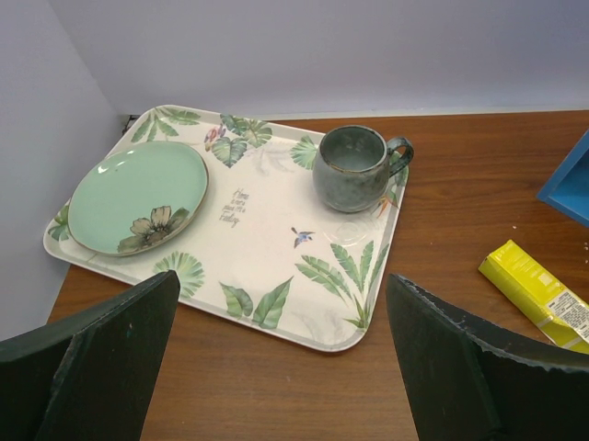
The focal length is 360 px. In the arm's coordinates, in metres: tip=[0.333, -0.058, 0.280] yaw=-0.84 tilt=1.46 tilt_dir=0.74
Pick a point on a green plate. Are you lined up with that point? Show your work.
Green plate: pixel (142, 195)
Going straight down, the gripper lands at: (311, 397)
Error right in the image ≈ -0.234 m
Error up in the image ≈ 0.261 m
Image right, in the arm's axes = (cos(yaw), sin(yaw)) = (cos(-0.84), sin(-0.84)) = (0.667, -0.745)
Image up, in the arm's axes = (-sin(yaw), cos(yaw)) = (0.745, 0.667)
Move = error right × image right + error up × image up = -0.234 × (0.667, -0.745) + 0.261 × (0.745, 0.667) = (0.038, 0.348) m
Goal = tip + move = (0.333, -0.058) + (0.038, 0.348) = (0.371, 0.290) m
Length of the move = √(0.038² + 0.348²) = 0.350 m
Lined up (within 0.02 m)? 0.350 ≥ 0.02, so no
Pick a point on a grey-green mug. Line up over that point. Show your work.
Grey-green mug: pixel (364, 170)
Going straight down, the gripper lands at: (311, 397)
Error right in the image ≈ 0.069 m
Error up in the image ≈ 0.216 m
Image right, in the arm's axes = (cos(yaw), sin(yaw)) = (cos(-0.84), sin(-0.84)) = (0.667, -0.745)
Image up, in the arm's axes = (-sin(yaw), cos(yaw)) = (0.745, 0.667)
Move = error right × image right + error up × image up = 0.069 × (0.667, -0.745) + 0.216 × (0.745, 0.667) = (0.207, 0.093) m
Goal = tip + move = (0.333, -0.058) + (0.207, 0.093) = (0.540, 0.035) m
Length of the move = √(0.207² + 0.093²) = 0.227 m
Already lined up (within 0.02 m)? 0.227 ≥ 0.02, so no
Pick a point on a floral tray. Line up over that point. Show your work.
Floral tray: pixel (287, 266)
Going straight down, the gripper lands at: (311, 397)
Error right in the image ≈ -0.026 m
Error up in the image ≈ 0.145 m
Image right, in the arm's axes = (cos(yaw), sin(yaw)) = (cos(-0.84), sin(-0.84)) = (0.667, -0.745)
Image up, in the arm's axes = (-sin(yaw), cos(yaw)) = (0.745, 0.667)
Move = error right × image right + error up × image up = -0.026 × (0.667, -0.745) + 0.145 × (0.745, 0.667) = (0.091, 0.116) m
Goal = tip + move = (0.333, -0.058) + (0.091, 0.116) = (0.424, 0.058) m
Length of the move = √(0.091² + 0.116²) = 0.147 m
Already lined up (within 0.02 m)? 0.147 ≥ 0.02, so no
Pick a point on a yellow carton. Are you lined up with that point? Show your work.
Yellow carton: pixel (547, 302)
Going straight down, the gripper lands at: (311, 397)
Error right in the image ≈ 0.249 m
Error up in the image ≈ 0.080 m
Image right, in the arm's axes = (cos(yaw), sin(yaw)) = (cos(-0.84), sin(-0.84)) = (0.667, -0.745)
Image up, in the arm's axes = (-sin(yaw), cos(yaw)) = (0.745, 0.667)
Move = error right × image right + error up × image up = 0.249 × (0.667, -0.745) + 0.080 × (0.745, 0.667) = (0.226, -0.132) m
Goal = tip + move = (0.333, -0.058) + (0.226, -0.132) = (0.559, -0.190) m
Length of the move = √(0.226² + (-0.132)²) = 0.262 m
Lined up (within 0.02 m)? 0.262 ≥ 0.02, so no
